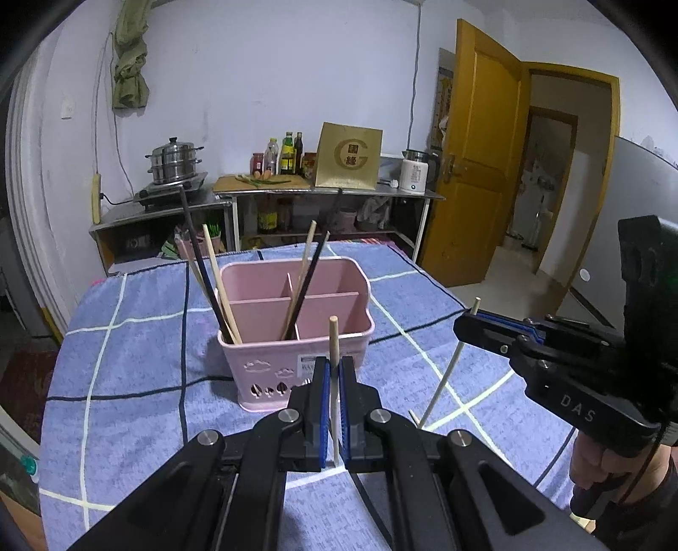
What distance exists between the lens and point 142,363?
11.34 inches

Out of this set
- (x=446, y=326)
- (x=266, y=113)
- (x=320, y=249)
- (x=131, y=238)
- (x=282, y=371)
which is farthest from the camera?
(x=266, y=113)

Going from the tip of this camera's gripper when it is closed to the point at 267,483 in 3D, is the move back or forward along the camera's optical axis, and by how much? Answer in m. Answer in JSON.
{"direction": "back", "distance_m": 0.079}

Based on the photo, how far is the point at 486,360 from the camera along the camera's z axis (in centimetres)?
35.4

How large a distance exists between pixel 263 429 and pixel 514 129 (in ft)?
6.965

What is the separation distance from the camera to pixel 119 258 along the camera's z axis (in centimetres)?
99.5

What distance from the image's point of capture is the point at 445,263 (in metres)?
1.705

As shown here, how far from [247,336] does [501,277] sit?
2.579 m

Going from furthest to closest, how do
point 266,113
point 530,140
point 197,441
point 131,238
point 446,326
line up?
point 530,140 > point 266,113 > point 131,238 > point 446,326 > point 197,441

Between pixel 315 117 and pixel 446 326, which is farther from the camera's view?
pixel 315 117

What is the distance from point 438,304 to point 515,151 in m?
1.789

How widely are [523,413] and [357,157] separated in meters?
1.143

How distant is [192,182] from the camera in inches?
37.93

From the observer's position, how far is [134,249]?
1.019m

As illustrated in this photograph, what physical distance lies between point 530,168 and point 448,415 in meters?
3.889

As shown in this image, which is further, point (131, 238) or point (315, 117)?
point (315, 117)

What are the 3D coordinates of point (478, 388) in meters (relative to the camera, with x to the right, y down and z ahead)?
(0.201, 0.131, 0.313)

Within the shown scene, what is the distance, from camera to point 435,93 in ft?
4.281

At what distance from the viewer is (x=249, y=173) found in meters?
1.359

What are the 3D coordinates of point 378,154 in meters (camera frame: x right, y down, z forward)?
(0.200, -0.670, 1.082)

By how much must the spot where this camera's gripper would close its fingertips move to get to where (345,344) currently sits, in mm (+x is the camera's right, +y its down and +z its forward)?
(9, 10, 109)

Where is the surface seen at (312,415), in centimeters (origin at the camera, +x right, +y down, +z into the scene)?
(-0.8, 4.0, 8.1)

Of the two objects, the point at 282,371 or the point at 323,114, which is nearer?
the point at 282,371

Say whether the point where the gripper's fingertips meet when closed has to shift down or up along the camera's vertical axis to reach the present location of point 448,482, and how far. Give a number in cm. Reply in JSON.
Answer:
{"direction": "down", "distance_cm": 1.8}

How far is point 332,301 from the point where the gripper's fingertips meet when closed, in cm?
13.9

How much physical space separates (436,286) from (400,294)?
0.099m

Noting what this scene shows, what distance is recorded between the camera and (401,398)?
301mm
